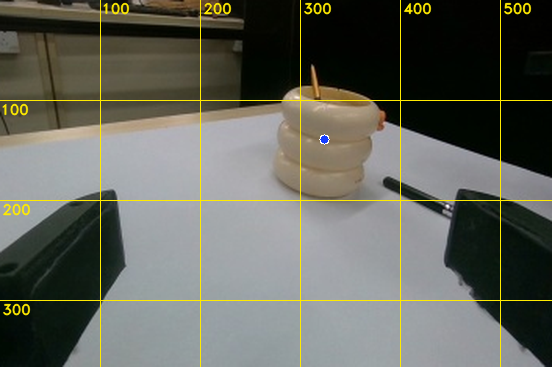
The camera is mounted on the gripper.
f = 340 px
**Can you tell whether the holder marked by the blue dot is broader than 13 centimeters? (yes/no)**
no

